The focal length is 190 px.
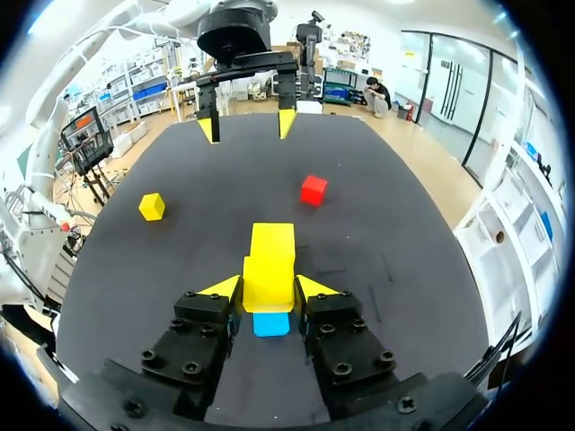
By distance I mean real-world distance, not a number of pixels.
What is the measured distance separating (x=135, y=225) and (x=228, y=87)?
3.383m

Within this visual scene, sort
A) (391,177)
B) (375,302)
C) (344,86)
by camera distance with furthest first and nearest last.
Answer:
(344,86) > (391,177) > (375,302)

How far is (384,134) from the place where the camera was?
7.900 ft

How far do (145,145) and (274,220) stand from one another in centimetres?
281.9

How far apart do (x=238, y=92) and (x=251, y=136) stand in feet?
12.051

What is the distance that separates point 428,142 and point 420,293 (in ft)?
12.096

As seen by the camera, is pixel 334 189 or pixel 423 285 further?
pixel 334 189

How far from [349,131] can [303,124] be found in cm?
13.5

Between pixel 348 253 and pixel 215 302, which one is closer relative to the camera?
pixel 215 302

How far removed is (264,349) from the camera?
0.146m

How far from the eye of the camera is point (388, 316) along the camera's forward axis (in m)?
0.159

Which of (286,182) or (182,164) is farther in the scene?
(182,164)

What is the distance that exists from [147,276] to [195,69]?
2431mm

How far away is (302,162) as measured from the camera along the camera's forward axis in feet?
1.167

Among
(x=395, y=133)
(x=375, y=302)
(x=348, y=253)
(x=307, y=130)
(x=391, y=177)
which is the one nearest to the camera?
(x=375, y=302)

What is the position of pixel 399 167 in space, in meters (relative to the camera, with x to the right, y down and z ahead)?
(0.284, -0.096, 0.360)

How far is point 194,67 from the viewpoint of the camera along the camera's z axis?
1641mm

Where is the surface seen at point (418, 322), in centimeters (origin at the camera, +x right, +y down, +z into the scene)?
(17.0, 13.5, 14.5)

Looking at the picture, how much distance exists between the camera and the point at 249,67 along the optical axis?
0.181 metres

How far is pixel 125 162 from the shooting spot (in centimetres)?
188.8

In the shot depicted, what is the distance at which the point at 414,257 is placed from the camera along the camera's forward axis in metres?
0.208

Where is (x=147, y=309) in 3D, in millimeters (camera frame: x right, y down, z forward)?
(-150, 118, 163)

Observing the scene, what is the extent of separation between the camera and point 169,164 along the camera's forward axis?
367mm
